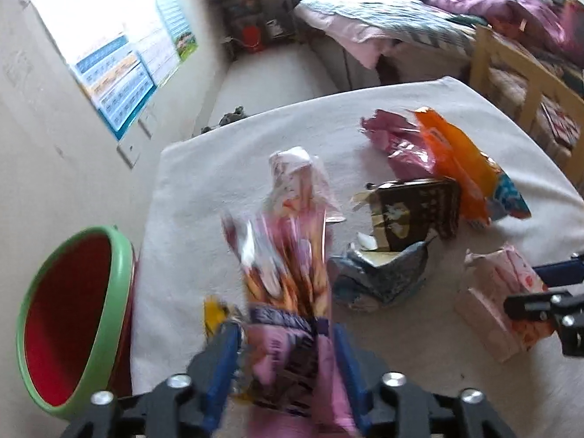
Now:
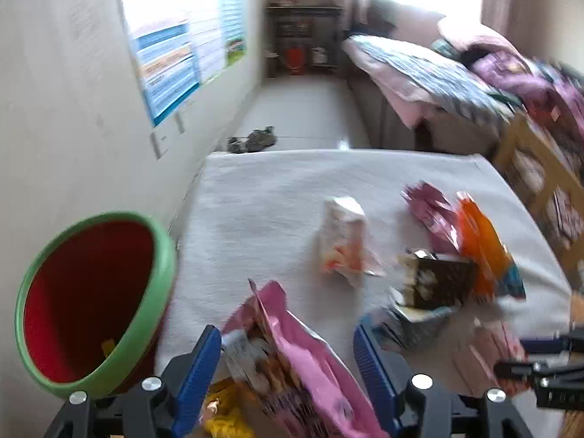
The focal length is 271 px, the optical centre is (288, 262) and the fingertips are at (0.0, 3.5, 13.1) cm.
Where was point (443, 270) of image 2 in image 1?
[415, 199]
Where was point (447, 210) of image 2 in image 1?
[412, 133]
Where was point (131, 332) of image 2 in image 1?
[99, 340]
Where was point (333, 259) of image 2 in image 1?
[283, 217]
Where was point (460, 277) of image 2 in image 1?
[440, 203]
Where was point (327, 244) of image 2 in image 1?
[276, 203]
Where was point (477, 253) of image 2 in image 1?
[455, 171]
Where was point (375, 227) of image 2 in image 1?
[332, 171]
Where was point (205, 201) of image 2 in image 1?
[160, 195]
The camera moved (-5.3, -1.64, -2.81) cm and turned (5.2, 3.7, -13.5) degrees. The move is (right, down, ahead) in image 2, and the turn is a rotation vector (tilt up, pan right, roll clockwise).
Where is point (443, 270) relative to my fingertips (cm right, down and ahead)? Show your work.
Match in image 1: (415, 199)
Lens distortion: too large to triangulate
Estimated depth ≈ 21.6 cm
Right of the camera ≈ 14.0 cm
Down from the camera ≈ 0.8 cm
Offset = (right, down, depth) - fingertips = (14.0, 0.8, 21.6) - (0.0, 3.5, 13.1) = (14.0, -2.7, 8.5) cm
Is that point where the fingertips would close? no
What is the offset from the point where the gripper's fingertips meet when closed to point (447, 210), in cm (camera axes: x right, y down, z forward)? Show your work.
Match in image 1: (412, 133)
Lens distortion: too large to triangulate
Estimated depth ≈ 27.8 cm
Right of the camera ≈ 18.9 cm
Down from the camera ≈ -6.1 cm
Offset = (right, down, depth) - fingertips = (18.9, -6.1, 27.8) - (0.0, 3.5, 13.1) = (18.9, -9.6, 14.7) cm
Is that point where the fingertips would close? no
